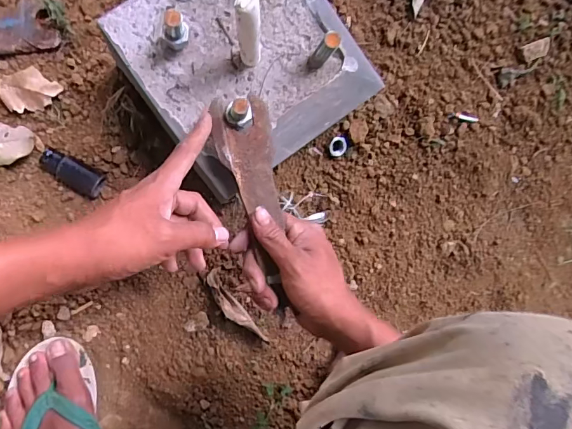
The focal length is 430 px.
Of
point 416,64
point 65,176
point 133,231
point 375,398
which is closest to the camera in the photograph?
point 375,398

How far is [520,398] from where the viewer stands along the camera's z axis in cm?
15.5

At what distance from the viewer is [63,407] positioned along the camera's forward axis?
45.7 centimetres

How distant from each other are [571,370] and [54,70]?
57.6cm

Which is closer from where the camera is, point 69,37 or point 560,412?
point 560,412

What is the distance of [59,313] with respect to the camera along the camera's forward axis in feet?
1.659

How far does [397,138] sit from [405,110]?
0.038 m

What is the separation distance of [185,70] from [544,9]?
521 millimetres

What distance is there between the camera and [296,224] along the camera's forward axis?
1.344 feet

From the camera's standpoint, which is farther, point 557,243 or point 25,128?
point 557,243

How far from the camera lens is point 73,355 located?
1.603 feet

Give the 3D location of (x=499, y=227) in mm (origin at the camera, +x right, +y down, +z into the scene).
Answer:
(295, 18, 608)

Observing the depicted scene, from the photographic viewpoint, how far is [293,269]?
14.81 inches

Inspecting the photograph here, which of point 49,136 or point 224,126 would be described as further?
point 49,136

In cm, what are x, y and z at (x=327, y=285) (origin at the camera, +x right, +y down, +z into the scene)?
(3.6, 6.2, 37.9)

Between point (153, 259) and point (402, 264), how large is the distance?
363 mm

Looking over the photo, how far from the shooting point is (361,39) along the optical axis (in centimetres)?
56.3

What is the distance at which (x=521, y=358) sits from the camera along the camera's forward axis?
16.9cm

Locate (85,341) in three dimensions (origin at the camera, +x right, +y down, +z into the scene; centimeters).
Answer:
(-24.7, 15.7, 51.7)

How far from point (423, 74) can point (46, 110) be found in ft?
1.573

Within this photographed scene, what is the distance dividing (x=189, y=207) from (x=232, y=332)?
224mm

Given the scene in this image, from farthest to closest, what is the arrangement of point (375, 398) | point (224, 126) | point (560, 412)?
point (224, 126) > point (375, 398) > point (560, 412)

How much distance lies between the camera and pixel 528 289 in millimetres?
600
